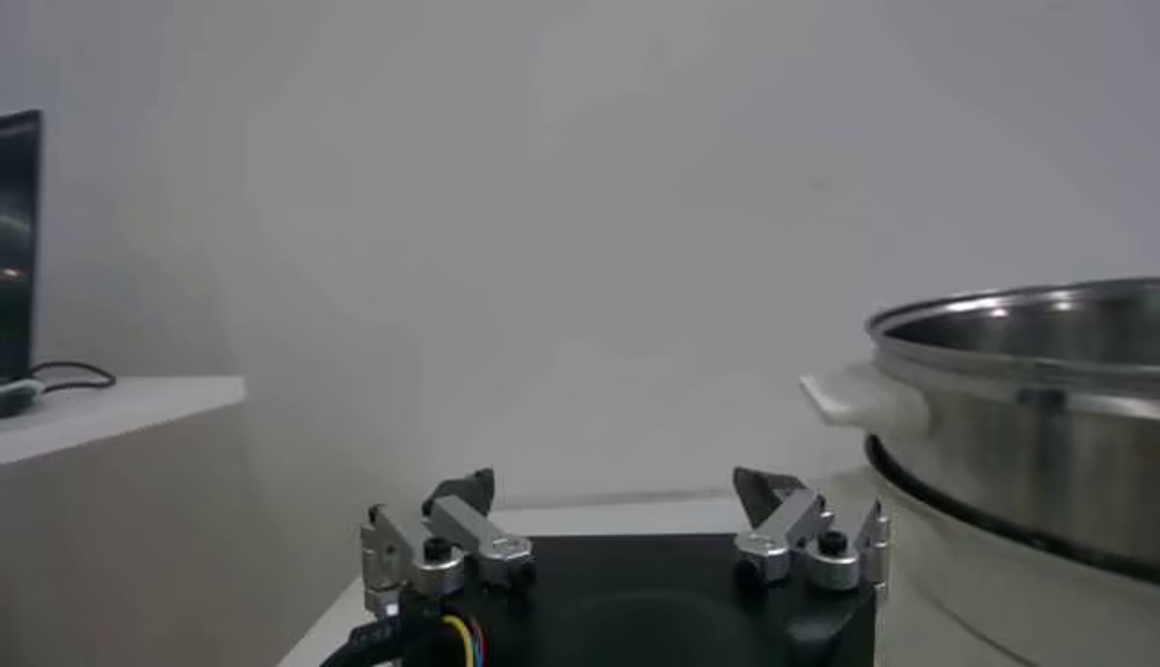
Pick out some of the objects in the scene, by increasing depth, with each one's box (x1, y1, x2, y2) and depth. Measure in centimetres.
stainless steel pot: [801, 279, 1160, 582]; 21.0 cm
black monitor: [0, 111, 42, 382]; 54.3 cm

